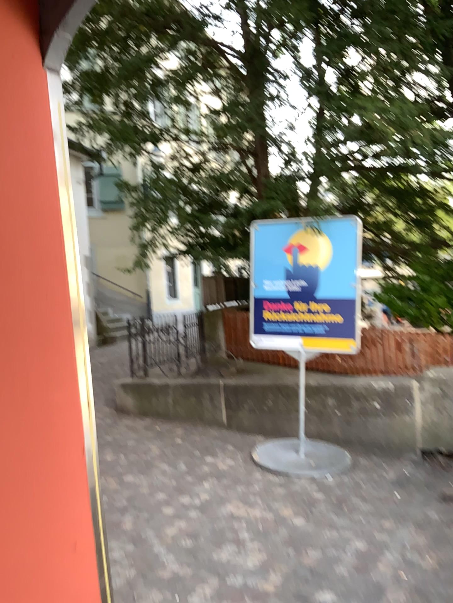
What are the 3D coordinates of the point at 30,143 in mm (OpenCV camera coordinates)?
(-347, -276, 893)

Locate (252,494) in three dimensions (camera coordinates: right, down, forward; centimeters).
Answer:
(20, 156, 404)

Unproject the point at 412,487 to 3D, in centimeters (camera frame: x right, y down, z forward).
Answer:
(152, 154, 414)

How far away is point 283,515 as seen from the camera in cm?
364

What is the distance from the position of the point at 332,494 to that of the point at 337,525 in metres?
0.59

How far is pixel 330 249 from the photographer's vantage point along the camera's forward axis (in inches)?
184

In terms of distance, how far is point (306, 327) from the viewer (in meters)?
4.76

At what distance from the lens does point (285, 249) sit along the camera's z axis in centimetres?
481

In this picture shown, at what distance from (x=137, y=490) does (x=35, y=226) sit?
12.1ft

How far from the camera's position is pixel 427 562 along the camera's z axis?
2887 millimetres

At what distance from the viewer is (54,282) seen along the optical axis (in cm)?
92

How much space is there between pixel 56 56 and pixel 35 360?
0.56m

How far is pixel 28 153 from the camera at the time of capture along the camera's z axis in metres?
0.89

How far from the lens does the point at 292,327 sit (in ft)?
15.8

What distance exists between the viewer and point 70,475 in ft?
3.04

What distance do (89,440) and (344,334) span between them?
397 cm

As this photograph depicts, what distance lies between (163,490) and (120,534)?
0.77 meters

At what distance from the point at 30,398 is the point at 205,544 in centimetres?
273
